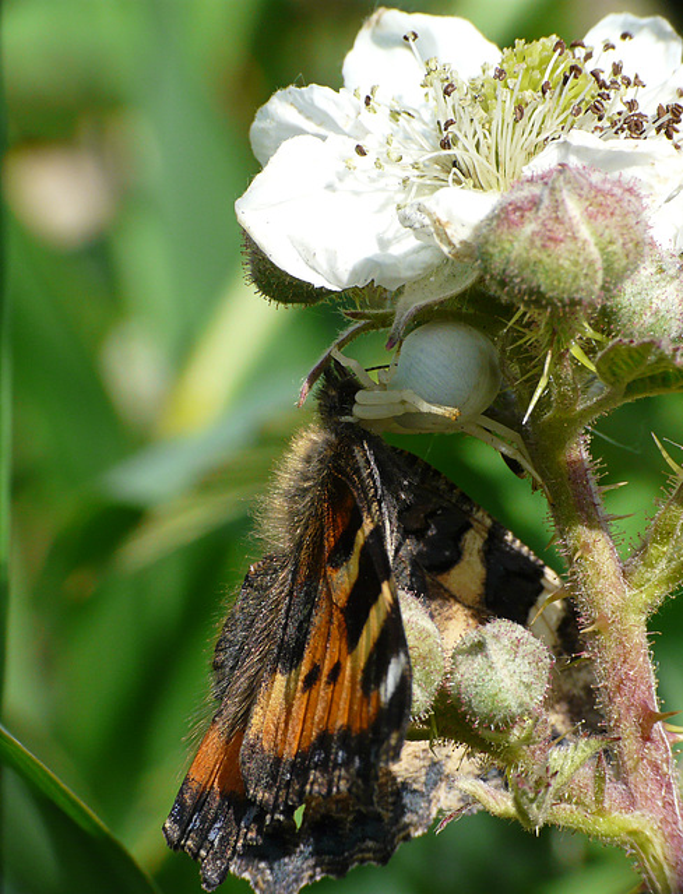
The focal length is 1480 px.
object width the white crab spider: 0.006 meters
